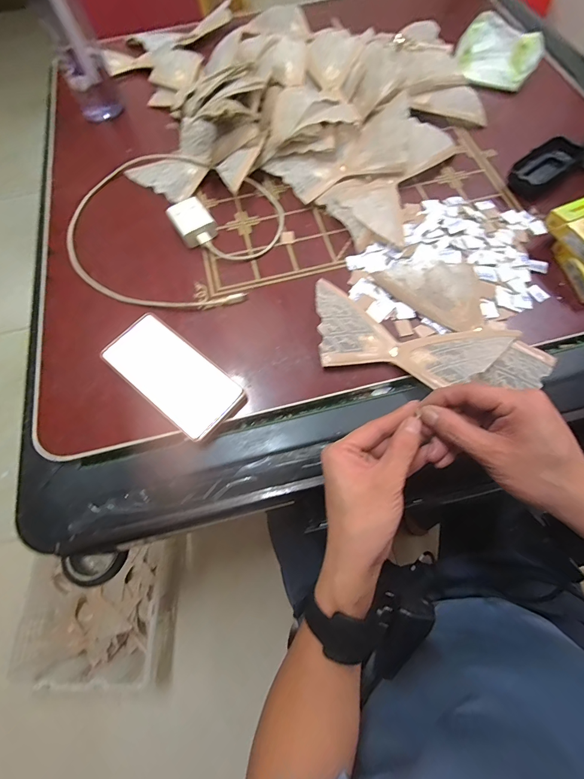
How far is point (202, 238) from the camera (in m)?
0.483
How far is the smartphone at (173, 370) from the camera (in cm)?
40.5
